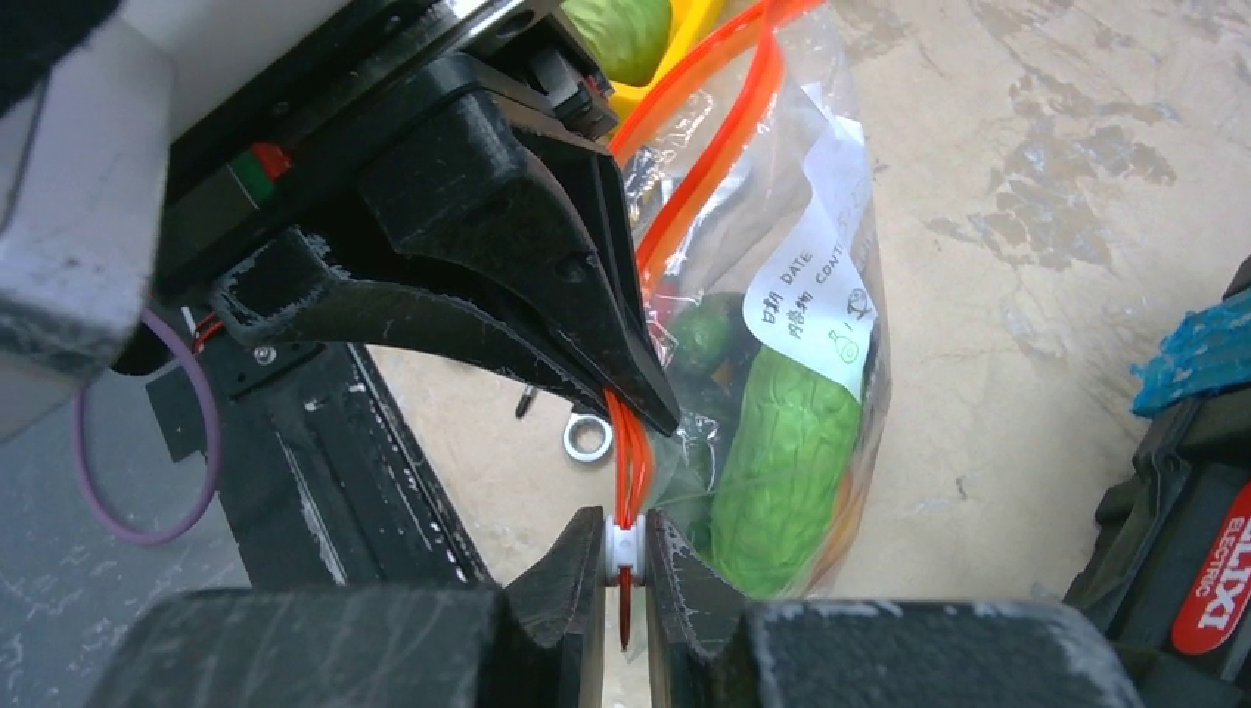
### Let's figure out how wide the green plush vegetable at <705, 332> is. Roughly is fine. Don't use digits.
two centimetres

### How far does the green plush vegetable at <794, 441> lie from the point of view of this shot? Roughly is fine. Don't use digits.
twenty-two centimetres

